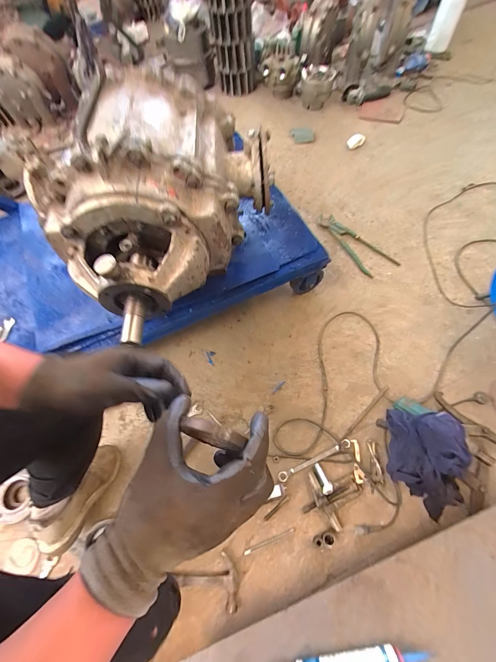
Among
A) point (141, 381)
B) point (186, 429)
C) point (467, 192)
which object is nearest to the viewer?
point (186, 429)

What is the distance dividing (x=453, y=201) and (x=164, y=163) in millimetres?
1438

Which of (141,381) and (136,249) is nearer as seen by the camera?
(141,381)

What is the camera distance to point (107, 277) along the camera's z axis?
1.847 feet

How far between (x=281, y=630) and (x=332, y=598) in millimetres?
138

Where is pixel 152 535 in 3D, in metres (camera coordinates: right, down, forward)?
(-0.078, 0.169, 0.238)

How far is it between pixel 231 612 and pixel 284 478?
0.35m

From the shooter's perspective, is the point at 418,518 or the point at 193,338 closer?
the point at 418,518

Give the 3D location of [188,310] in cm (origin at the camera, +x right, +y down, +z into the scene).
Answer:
(-19.3, -6.5, 92.6)

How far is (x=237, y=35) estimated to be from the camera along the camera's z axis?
144.1 cm

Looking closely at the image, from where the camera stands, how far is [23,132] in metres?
1.70

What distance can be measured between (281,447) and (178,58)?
202.3cm

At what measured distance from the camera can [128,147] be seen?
0.58m

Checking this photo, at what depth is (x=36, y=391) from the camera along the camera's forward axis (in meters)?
0.31

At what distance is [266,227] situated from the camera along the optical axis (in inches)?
41.51

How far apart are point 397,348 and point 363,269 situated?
36.9 centimetres

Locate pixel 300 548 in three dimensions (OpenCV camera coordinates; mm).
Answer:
(148, 619, 824)

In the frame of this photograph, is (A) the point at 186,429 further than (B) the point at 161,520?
Yes

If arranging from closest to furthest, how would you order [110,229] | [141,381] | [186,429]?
[186,429] < [141,381] < [110,229]

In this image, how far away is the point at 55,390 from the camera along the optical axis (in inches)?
12.24

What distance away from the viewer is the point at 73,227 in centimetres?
62.0

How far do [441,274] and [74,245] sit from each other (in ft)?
4.34

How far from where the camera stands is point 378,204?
4.422 feet
